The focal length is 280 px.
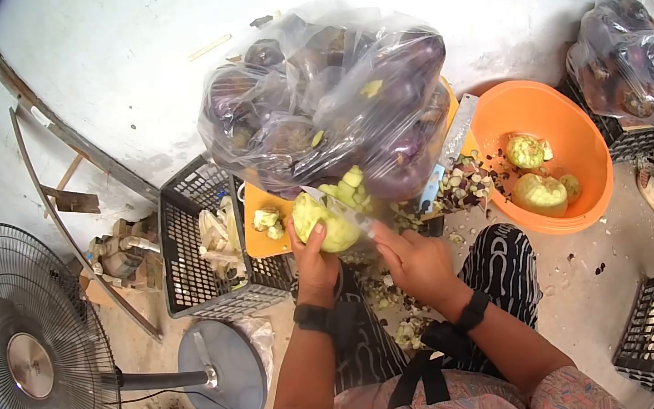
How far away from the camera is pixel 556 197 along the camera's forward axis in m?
0.578

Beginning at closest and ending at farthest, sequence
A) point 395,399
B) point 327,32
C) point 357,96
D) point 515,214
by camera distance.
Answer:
point 395,399 < point 357,96 < point 327,32 < point 515,214

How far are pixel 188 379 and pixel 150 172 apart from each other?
783 mm

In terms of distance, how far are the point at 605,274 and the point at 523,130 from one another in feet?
1.946

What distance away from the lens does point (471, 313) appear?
30.1 centimetres

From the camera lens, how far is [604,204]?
0.468 meters

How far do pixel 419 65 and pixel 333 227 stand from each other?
0.277 metres

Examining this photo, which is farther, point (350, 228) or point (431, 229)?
point (431, 229)

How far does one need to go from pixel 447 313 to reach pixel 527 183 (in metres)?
0.555

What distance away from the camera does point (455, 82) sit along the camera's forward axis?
2.678ft

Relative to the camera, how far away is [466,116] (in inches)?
22.86

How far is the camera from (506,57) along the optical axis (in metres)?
0.705

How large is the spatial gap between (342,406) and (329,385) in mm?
65

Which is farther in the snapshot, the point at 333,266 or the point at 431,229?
the point at 431,229

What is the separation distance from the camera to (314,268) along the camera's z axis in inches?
15.24

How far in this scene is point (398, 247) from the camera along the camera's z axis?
331mm

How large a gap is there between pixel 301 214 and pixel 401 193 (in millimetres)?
213

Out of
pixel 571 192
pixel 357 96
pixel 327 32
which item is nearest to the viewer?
pixel 357 96

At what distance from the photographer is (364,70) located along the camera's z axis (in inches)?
15.39

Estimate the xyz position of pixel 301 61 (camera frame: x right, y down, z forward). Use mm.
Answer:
(-57, -267, 476)

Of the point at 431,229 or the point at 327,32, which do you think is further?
the point at 431,229

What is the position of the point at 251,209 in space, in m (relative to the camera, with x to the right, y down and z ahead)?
(-0.191, 0.011, 0.689)

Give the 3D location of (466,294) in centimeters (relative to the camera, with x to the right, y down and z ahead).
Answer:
(16.9, 11.3, 30.3)
